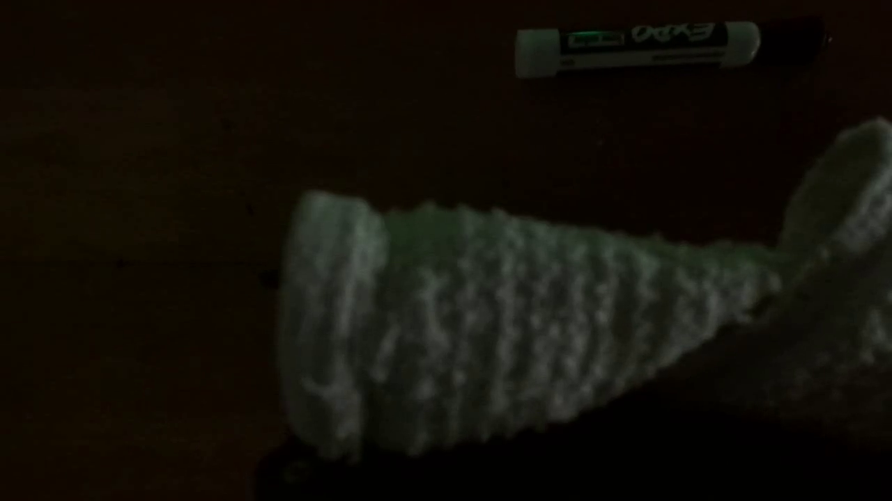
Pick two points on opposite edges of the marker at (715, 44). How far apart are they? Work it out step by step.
Actual size ≈ 12.2 cm
Edges: (514, 55), (829, 39)
Size in the image = √((829 − 514)² + (55 − 39)²) = 315 px
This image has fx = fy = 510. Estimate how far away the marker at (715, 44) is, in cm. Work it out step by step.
Distance from the camera = focal length × actual size ÷ size in the image = 510 × 12.2 ÷ 315 = 19.8 cm
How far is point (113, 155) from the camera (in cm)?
22.7
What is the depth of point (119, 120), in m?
0.225
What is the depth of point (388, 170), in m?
0.223
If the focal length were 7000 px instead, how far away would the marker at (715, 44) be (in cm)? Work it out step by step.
Distance from the camera = focal length × actual size ÷ size in the image = 7000 × 12.2 ÷ 315 = 271.1 cm
